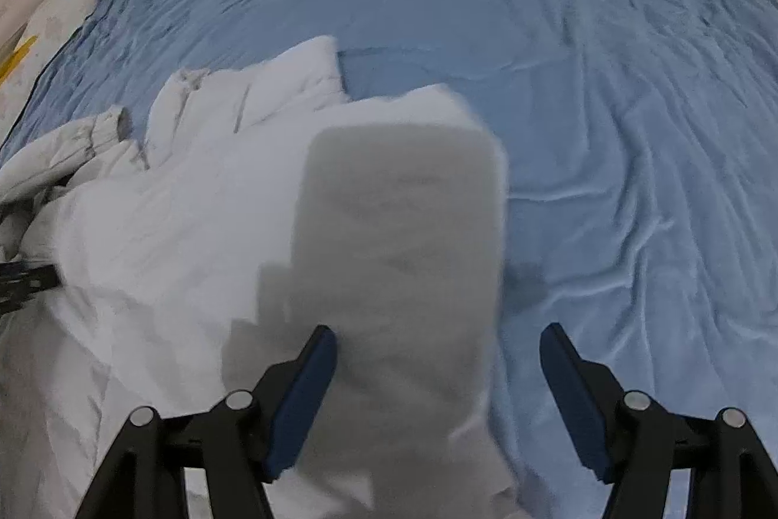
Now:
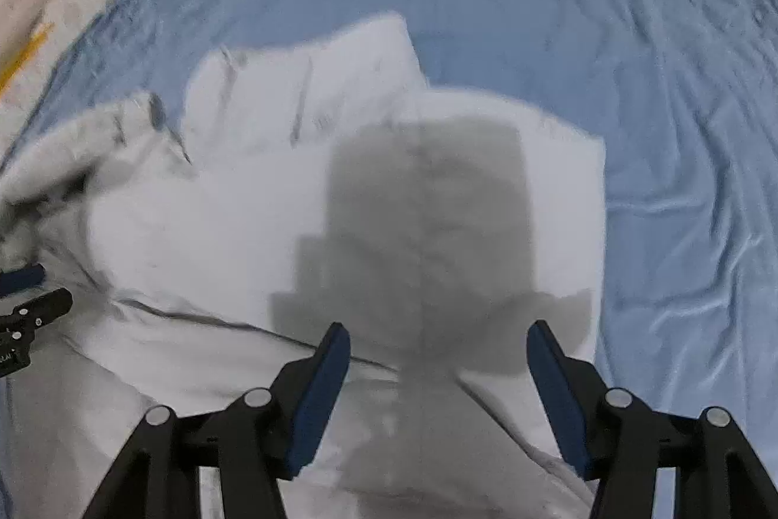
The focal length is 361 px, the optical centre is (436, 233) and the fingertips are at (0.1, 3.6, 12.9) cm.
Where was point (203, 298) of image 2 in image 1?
[166, 292]
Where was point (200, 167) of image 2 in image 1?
[159, 173]
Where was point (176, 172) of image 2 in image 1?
[138, 176]
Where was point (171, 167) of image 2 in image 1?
[135, 173]
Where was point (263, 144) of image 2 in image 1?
[207, 155]
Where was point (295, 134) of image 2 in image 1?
[234, 146]
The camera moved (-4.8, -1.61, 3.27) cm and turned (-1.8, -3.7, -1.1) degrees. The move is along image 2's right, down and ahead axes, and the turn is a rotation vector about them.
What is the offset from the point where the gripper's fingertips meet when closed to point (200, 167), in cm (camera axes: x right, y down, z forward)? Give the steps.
In image 1: (159, 173)
Lens distortion: too large to triangulate
Estimated depth ≈ 22.6 cm
Right of the camera ≈ -17.7 cm
Down from the camera ≈ -4.9 cm
Offset = (right, down, depth) − fingertips = (-17.7, -4.9, 22.6) − (0.1, 3.6, 12.9) = (-17.8, -8.5, 9.7) cm
Between the fingers? no
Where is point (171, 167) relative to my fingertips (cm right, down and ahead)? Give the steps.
In image 1: (135, 173)
Lens distortion: too large to triangulate
Estimated depth ≈ 23.2 cm
Right of the camera ≈ -21.5 cm
Down from the camera ≈ -5.3 cm
Offset = (right, down, depth) − fingertips = (-21.5, -5.3, 23.2) − (0.1, 3.6, 12.9) = (-21.6, -8.9, 10.3) cm
Between the fingers? no
